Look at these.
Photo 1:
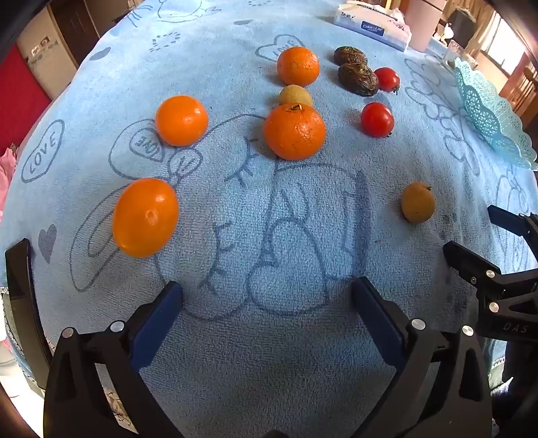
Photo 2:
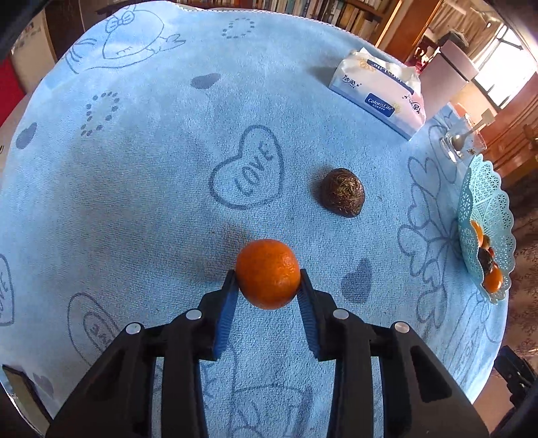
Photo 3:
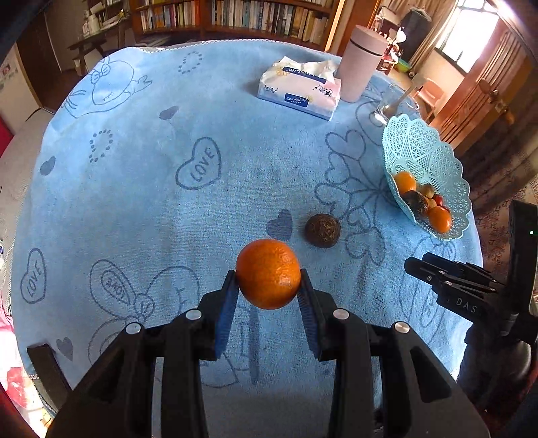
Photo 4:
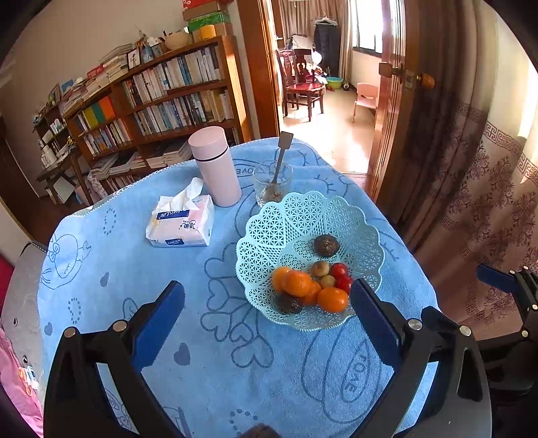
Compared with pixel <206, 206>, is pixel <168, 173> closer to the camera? no
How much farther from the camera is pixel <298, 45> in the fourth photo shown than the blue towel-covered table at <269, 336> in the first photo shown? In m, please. 2.613 m
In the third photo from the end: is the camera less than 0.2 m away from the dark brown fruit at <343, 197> yes
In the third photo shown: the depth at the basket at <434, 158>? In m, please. 0.283 m
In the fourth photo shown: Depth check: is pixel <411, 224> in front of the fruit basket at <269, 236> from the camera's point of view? no
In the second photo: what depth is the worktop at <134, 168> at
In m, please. 0.143 m
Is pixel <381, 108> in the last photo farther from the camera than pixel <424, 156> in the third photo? yes
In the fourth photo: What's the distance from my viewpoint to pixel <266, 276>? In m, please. 0.314 m
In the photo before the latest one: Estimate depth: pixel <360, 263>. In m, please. 0.229 m
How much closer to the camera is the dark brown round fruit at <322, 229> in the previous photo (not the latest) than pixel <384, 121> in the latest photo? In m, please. 0.737 m
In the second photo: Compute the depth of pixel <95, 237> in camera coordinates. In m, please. 0.123 m
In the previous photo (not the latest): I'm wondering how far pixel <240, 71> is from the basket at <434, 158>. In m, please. 0.407 m
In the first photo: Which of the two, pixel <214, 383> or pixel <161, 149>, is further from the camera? pixel <161, 149>
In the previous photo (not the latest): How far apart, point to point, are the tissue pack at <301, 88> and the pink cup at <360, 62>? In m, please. 0.129 m
